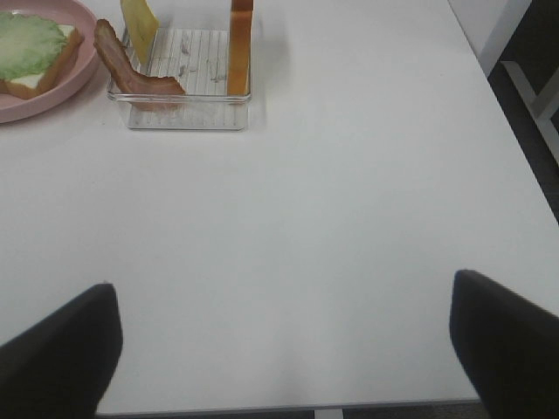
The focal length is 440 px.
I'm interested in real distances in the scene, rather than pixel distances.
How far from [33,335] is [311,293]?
0.28 meters

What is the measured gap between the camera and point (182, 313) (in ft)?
1.10

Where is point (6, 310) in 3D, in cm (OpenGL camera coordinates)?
(-20.3, -8.7, -32.9)

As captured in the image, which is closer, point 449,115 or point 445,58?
point 449,115

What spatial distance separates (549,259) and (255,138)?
0.955ft

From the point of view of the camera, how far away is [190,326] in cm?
33.1

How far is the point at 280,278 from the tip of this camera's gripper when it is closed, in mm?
241

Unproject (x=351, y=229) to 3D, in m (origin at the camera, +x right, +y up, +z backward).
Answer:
(0.064, -0.032, -0.390)

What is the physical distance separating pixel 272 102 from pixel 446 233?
22.3 centimetres

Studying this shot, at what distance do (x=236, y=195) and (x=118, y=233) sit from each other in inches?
4.19

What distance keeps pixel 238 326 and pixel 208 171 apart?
0.15 meters

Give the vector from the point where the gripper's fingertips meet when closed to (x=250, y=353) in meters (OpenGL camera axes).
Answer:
(-0.022, -0.086, -0.202)

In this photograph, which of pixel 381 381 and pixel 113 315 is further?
pixel 381 381

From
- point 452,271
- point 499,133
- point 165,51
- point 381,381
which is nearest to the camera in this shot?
point 381,381

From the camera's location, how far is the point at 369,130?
46.3cm

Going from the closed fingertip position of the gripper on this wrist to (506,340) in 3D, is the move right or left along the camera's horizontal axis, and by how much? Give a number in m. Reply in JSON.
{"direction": "right", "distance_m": 0.049}

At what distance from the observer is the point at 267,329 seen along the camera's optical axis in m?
0.33

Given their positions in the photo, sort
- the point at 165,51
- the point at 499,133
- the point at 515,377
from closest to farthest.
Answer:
the point at 515,377 < the point at 499,133 < the point at 165,51

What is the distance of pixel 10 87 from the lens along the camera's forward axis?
1.448 ft

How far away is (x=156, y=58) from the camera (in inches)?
19.91

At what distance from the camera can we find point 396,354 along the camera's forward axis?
0.33 meters

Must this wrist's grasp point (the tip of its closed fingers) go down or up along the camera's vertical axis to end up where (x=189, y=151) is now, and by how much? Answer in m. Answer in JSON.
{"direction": "up", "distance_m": 0.073}

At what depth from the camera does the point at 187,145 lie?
43.4 cm

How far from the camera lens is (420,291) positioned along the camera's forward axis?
360 mm

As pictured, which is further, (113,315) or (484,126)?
(484,126)

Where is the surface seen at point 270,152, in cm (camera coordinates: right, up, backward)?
(-0.9, 4.2, -43.6)

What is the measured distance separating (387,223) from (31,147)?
1.118ft
